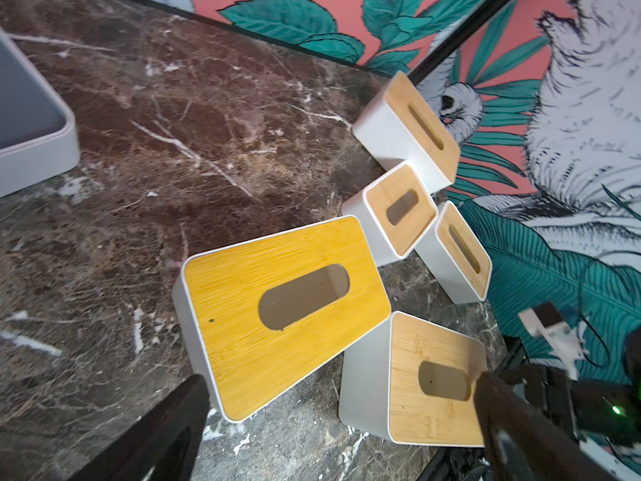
### Which is further off, the spot at pixel <400, 257> or the spot at pixel <57, 329>? Reply in plain English.
Of the two, the spot at pixel <400, 257> and the spot at pixel <57, 329>, the farther is the spot at pixel <400, 257>.

### The spot at pixel <141, 203> from the spot at pixel <318, 45>, distance? Reply in plain English.
The direct distance between the spot at pixel <141, 203> and the spot at pixel <318, 45> works out to 47.9cm.

### Give the depth of the spot at pixel <200, 143> relative to the camera. Reply in plain English.
From the viewpoint of this photo, the spot at pixel <200, 143> is 36.3cm away.

### distance camera the spot at pixel <318, 45>
Reply in plain English.
From the lens, the spot at pixel <318, 45> is about 57.4cm away.

